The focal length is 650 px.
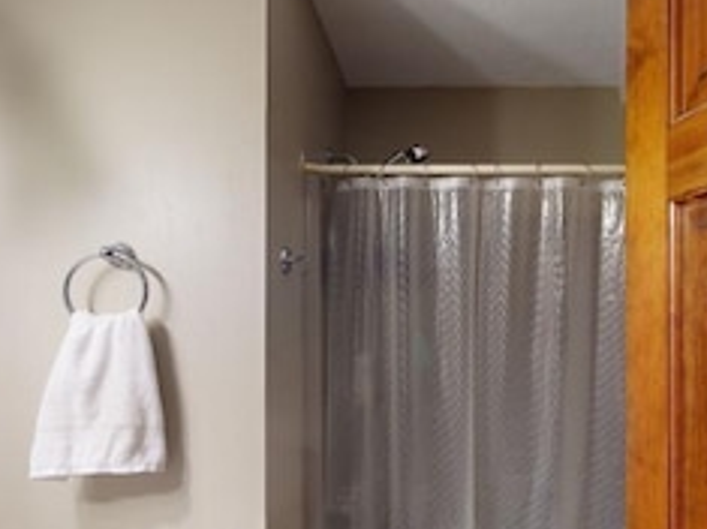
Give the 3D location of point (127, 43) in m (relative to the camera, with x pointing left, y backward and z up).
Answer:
(0.48, -1.55, 0.48)

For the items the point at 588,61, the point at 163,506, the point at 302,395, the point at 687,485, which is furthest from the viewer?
the point at 588,61

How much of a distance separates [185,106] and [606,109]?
1853 millimetres

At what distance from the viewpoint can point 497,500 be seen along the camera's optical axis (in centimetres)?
204

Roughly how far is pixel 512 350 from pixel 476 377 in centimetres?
15

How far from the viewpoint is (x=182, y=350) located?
150 cm

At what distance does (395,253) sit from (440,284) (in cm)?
17

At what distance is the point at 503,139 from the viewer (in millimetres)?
2724

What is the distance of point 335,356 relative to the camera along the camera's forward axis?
2117 mm

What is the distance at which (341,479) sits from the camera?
211 centimetres

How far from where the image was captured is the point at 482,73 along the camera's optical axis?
2586mm

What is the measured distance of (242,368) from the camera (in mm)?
1486

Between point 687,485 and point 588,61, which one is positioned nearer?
point 687,485

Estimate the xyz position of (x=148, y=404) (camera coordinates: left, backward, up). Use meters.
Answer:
(0.41, -1.42, -0.30)

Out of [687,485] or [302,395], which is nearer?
[687,485]

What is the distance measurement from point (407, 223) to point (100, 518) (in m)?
1.16

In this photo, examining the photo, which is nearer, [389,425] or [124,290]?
[124,290]

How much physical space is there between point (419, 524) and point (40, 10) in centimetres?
174

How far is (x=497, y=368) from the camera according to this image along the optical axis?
205 cm

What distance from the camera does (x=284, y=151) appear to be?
66.5 inches

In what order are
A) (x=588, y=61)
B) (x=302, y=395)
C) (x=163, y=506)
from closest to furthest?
(x=163, y=506), (x=302, y=395), (x=588, y=61)

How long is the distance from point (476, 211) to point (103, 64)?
1098mm

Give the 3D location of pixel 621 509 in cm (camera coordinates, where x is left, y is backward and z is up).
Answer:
(-88, -197, -80)
